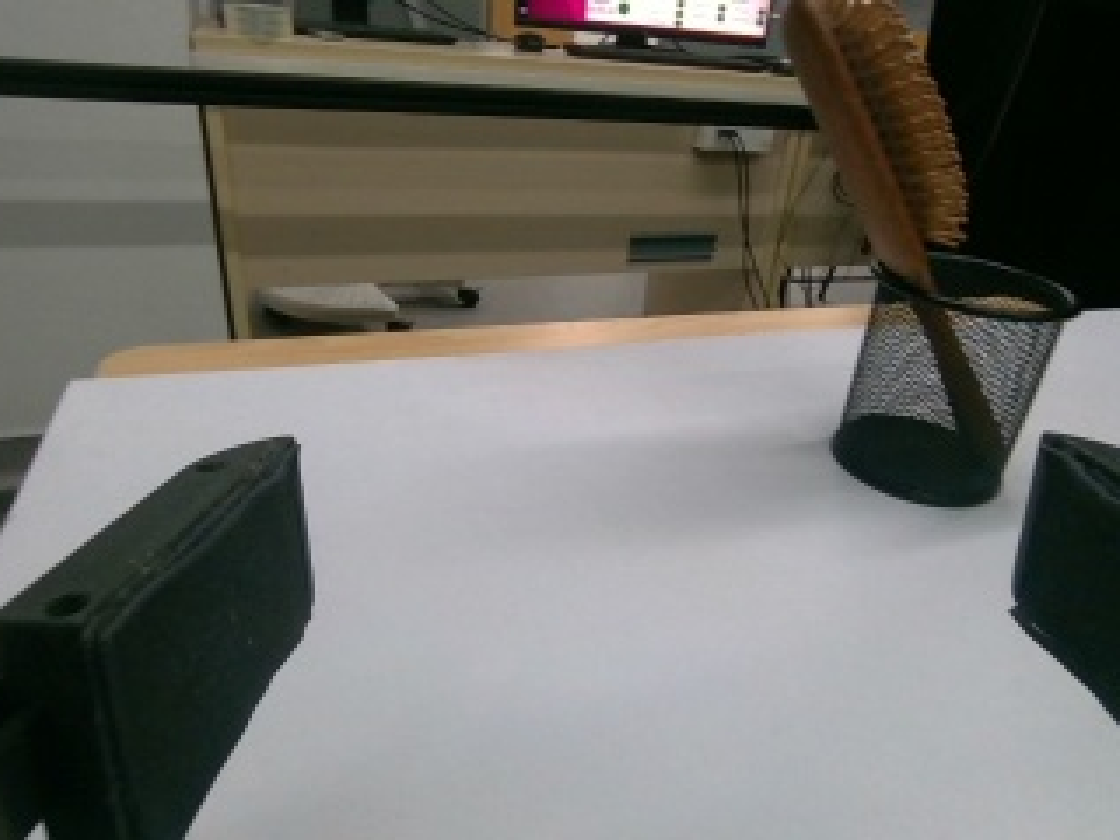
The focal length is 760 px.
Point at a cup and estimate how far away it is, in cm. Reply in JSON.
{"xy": [960, 341], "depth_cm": 31.9}
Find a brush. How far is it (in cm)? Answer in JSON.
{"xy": [869, 85], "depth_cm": 29.4}
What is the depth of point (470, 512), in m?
0.320
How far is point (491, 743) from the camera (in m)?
0.217
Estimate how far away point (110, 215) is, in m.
1.233
